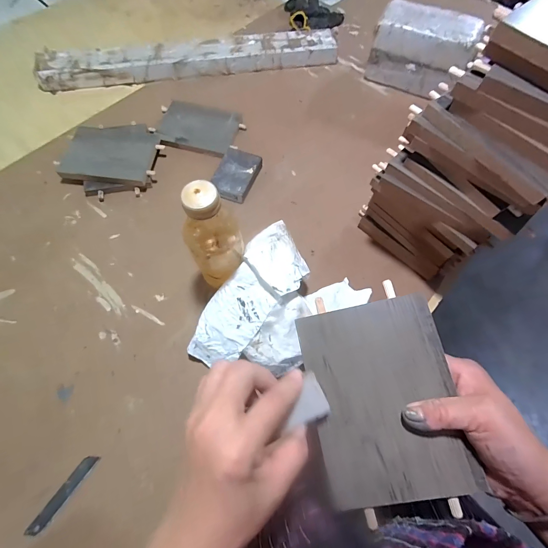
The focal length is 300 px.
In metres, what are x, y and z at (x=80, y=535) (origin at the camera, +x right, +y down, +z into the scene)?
(-0.234, 0.316, 0.367)

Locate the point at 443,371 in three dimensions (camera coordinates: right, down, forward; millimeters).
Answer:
(137, 79, 247)

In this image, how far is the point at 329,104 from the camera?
694 mm

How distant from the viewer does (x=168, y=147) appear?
0.598 m

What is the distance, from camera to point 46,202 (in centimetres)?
55.2

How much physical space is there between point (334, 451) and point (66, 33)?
1067 mm

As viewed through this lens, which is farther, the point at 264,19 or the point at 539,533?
the point at 264,19

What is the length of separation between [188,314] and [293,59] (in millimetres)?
647

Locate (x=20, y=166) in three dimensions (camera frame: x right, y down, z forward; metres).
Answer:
(-0.479, -0.203, 0.575)

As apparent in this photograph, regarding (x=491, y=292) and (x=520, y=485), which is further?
(x=491, y=292)

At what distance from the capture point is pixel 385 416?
253 mm

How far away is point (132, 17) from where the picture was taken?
0.805 metres

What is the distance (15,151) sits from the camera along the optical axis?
609 mm

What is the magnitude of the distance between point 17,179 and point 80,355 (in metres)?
0.375

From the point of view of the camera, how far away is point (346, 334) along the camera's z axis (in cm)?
27.3

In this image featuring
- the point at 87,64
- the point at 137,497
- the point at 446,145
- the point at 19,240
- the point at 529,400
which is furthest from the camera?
the point at 529,400

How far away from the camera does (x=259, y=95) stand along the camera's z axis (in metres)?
0.692

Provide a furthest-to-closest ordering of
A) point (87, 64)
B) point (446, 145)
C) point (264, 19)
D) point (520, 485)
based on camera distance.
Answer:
point (264, 19) > point (87, 64) > point (446, 145) > point (520, 485)

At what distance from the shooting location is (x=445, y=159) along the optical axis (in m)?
0.355

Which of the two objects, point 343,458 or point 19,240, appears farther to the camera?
point 19,240

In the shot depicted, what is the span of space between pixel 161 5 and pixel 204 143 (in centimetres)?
54.5

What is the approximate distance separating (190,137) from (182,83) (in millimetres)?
189

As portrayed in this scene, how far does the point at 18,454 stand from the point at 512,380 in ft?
6.227
